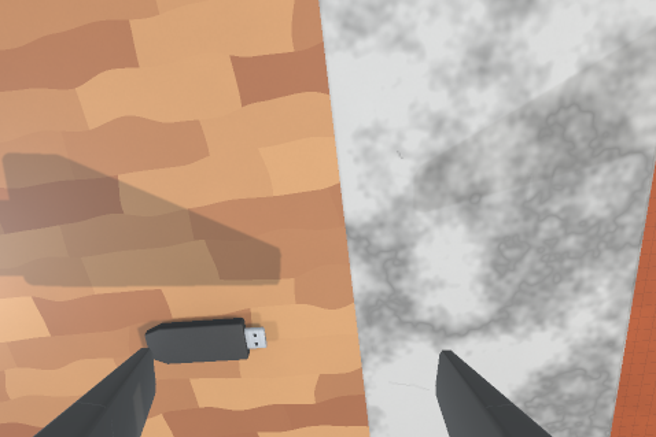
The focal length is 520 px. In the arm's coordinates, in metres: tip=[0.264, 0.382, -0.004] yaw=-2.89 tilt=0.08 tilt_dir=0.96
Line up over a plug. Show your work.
Plug: at (203, 340)
Going straight down, the gripper lands at: (307, 277)
Offset right in the image ≈ -0.036 m
Offset up in the image ≈ -0.024 m
Image right, in the arm's axes = (cos(yaw), sin(yaw)) = (cos(-2.89), sin(-2.89)) = (-0.969, -0.249)
Image up, in the arm's axes = (-sin(yaw), cos(yaw)) = (0.249, -0.969)
Move = offset right × image right + offset up × image up = -0.036 × (-0.969, -0.249) + (-0.024) × (0.249, -0.969) = (0.029, 0.032) m
New position = tip + move = (0.264, 0.382) + (0.029, 0.032) = (0.293, 0.414) m
Length of the move = √(0.029² + 0.032²) = 0.043 m
Already lined up (within 0.02 m)? 0.043 ≥ 0.02, so no
